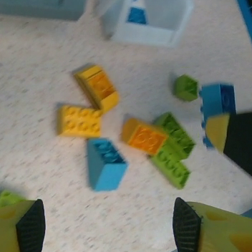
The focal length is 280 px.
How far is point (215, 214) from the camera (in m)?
0.077
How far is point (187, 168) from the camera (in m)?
0.412
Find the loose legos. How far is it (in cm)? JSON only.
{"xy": [106, 164], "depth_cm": 29.5}
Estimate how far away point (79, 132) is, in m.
0.311
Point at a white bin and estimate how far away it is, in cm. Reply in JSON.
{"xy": [152, 6], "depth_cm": 45.3}
